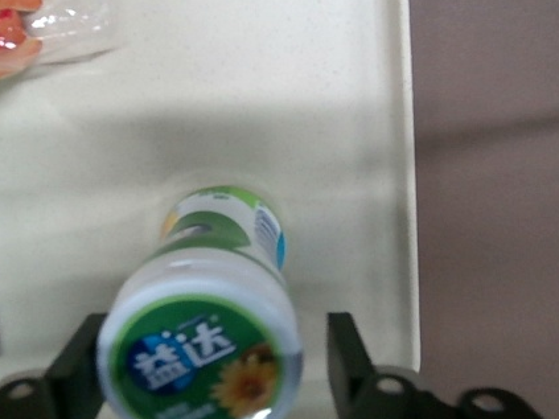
How far left or right should I steer the arm to line up with the green gum near (202, 368)? Measure in millimetres. Roughly is fine. Format: JSON Positive means left.
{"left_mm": 4}

